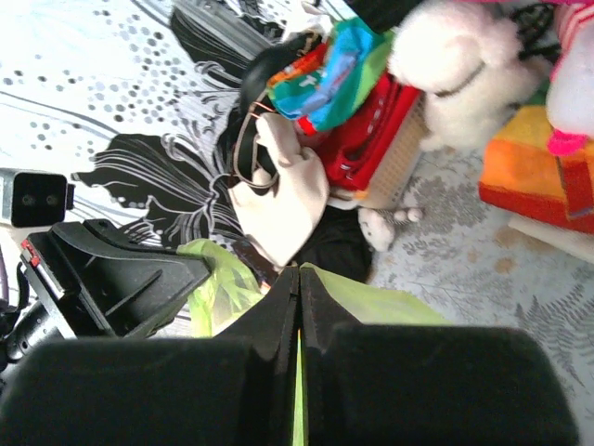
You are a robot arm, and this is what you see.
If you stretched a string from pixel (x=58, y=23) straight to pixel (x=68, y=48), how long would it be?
0.041 m
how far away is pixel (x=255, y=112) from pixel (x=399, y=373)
0.670 m
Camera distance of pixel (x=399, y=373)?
0.031 m
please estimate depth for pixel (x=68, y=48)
0.628 m
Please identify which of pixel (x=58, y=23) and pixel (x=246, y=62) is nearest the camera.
pixel (x=58, y=23)
